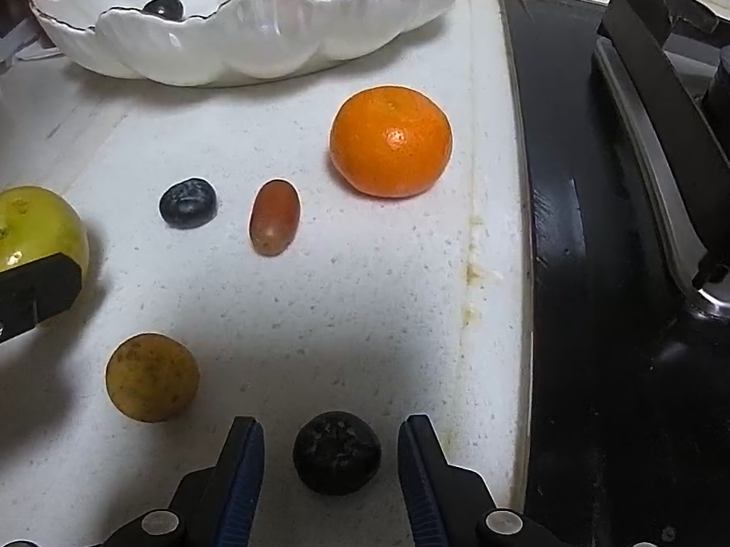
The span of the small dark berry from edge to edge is 2 cm.
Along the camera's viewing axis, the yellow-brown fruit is 13 cm out.
